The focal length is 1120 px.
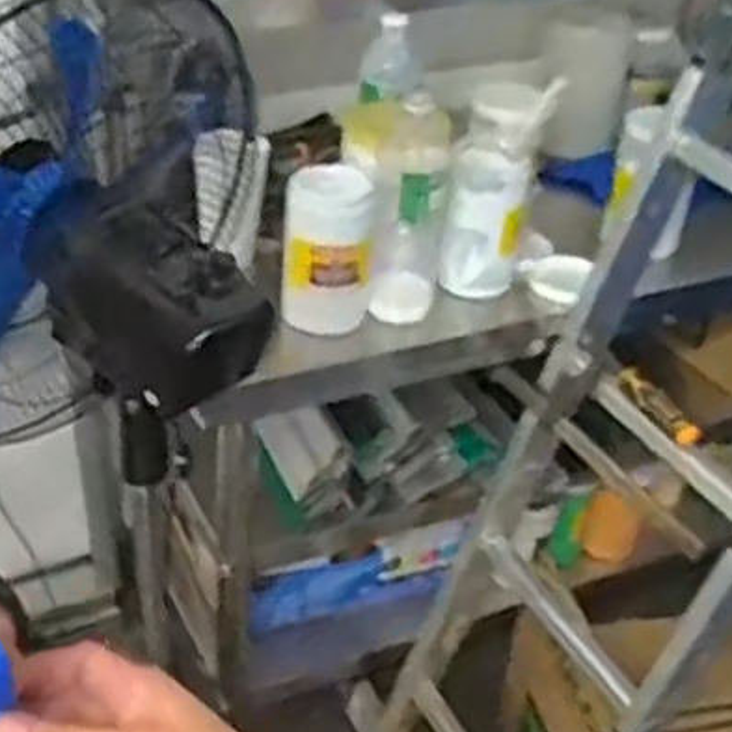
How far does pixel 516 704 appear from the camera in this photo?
5.628 ft

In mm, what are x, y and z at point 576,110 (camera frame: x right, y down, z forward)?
(314, -384, 1760)

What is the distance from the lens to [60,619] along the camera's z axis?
1.566 m

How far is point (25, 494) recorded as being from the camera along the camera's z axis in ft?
6.058

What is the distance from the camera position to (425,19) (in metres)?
1.915

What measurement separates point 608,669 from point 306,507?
1.445 ft

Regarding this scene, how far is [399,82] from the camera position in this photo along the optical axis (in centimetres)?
141.8

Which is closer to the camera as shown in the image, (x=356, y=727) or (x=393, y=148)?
(x=393, y=148)

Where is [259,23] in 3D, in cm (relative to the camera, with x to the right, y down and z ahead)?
(-16.7, -52.9, 175.3)

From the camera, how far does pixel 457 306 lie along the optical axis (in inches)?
53.16

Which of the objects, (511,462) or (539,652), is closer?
(511,462)

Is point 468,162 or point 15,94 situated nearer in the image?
point 15,94

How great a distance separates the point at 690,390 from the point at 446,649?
0.672 meters

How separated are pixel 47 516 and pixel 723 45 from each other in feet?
4.146

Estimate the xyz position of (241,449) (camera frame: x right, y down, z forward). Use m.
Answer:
(-0.153, 0.103, 1.356)

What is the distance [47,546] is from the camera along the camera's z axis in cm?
187.2

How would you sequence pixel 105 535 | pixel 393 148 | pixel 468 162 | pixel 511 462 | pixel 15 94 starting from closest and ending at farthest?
1. pixel 15 94
2. pixel 393 148
3. pixel 468 162
4. pixel 511 462
5. pixel 105 535

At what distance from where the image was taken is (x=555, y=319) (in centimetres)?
143.5

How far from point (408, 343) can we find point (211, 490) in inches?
12.08

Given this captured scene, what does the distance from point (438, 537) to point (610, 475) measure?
0.415 meters

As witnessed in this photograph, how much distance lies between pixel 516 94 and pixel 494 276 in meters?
0.269

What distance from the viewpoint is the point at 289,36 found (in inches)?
68.43

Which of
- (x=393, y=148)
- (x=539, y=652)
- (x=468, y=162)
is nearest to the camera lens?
(x=393, y=148)
